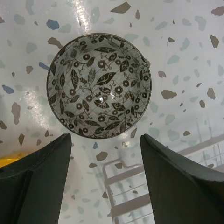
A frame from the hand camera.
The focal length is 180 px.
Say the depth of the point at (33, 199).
0.072 meters
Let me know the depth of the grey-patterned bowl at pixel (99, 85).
0.252 meters
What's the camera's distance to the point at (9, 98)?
0.245 meters
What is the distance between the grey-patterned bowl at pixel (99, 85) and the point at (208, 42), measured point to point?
0.171 meters
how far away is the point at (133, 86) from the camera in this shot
0.238 meters
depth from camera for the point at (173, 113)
0.288 meters
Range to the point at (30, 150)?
0.266 meters
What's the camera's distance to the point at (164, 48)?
0.262 meters
